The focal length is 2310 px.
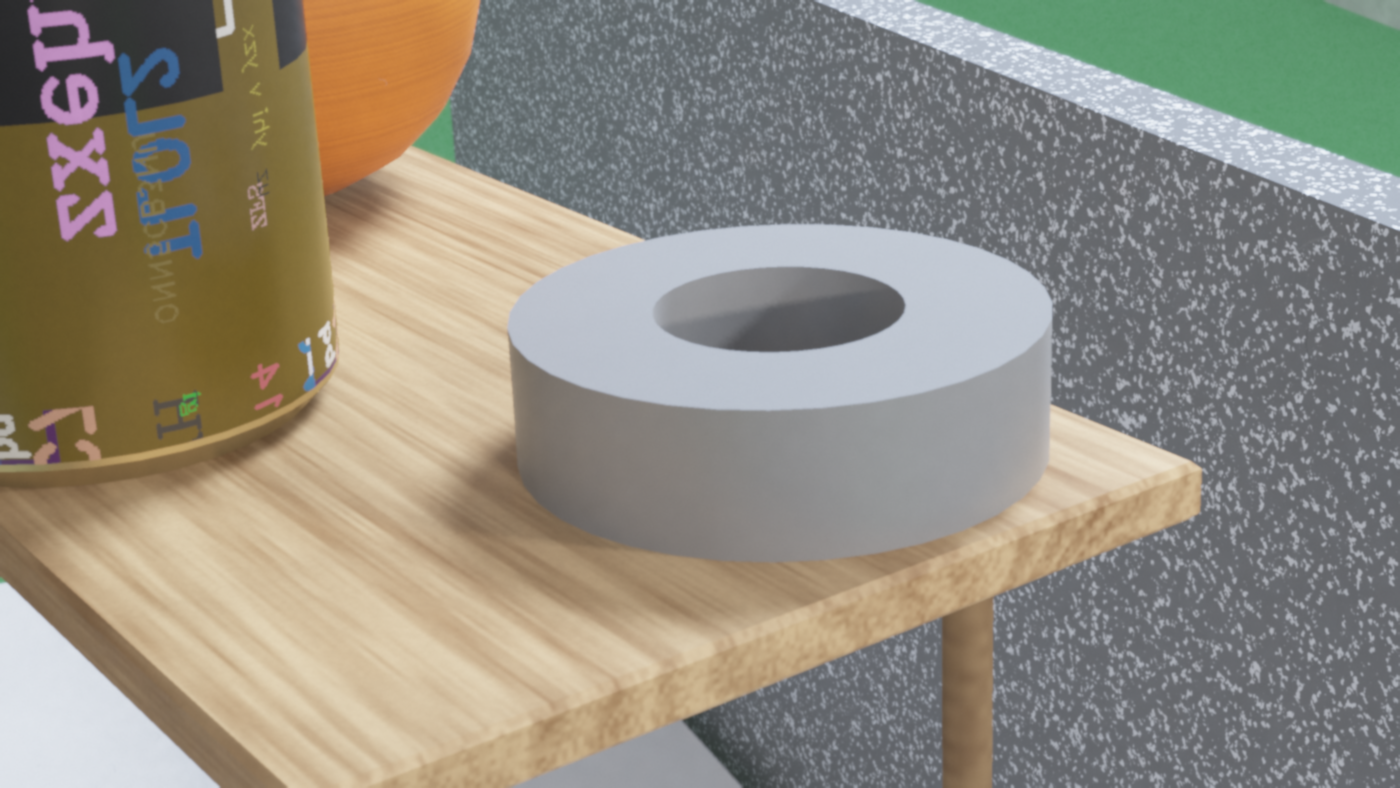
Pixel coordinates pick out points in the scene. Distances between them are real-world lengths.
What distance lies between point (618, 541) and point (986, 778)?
0.078m

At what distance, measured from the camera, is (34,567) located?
0.276 meters

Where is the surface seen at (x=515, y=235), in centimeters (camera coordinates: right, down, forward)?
(-3.1, -2.6, 38.7)

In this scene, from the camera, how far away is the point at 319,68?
1.214 feet

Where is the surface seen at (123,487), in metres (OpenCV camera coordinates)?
(-0.074, 0.012, 0.295)

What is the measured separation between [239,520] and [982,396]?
0.302 ft

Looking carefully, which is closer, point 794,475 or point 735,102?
point 794,475

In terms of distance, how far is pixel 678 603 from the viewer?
25.9cm

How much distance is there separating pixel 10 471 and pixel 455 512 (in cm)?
5.7

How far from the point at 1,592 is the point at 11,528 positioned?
584 millimetres

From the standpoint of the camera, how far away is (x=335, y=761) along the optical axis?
230 mm

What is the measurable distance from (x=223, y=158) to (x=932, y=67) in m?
0.266

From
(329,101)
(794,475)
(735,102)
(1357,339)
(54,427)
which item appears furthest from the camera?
(735,102)

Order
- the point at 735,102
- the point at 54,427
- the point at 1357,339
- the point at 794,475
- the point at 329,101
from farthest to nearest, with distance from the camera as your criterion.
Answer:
the point at 735,102, the point at 1357,339, the point at 329,101, the point at 54,427, the point at 794,475

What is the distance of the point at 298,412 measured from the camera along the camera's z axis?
31.7 centimetres

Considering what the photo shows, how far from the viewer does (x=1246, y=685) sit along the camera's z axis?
0.456 meters

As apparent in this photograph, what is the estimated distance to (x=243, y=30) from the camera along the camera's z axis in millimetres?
287

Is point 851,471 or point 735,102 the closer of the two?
point 851,471

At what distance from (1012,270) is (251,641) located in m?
0.110

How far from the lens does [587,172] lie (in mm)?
748

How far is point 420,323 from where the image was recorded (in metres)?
0.348

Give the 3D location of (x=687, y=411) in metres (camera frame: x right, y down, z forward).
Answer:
(-0.001, 0.002, 0.263)

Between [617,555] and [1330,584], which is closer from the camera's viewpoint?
[617,555]
